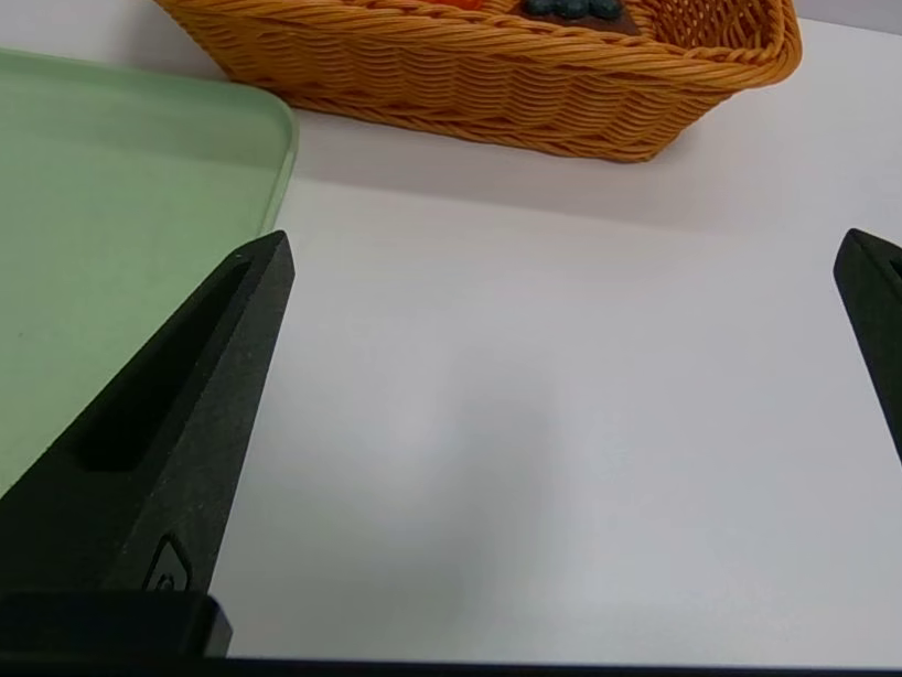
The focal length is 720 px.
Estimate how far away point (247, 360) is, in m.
0.106
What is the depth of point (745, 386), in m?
0.304
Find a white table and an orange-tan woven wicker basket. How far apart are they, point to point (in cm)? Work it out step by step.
White table: at (627, 412), depth ≈ 28.8 cm
Orange-tan woven wicker basket: at (472, 71), depth ≈ 31.3 cm
Offset in the image plane ≈ 15.8 cm
Depth offset = 31.3 − 28.8 = 2.5 cm
Distance = √(offset in the image plane² + depth offset²) = √(15.8² + 2.5²) = 16.0 cm
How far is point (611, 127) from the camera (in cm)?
34.3
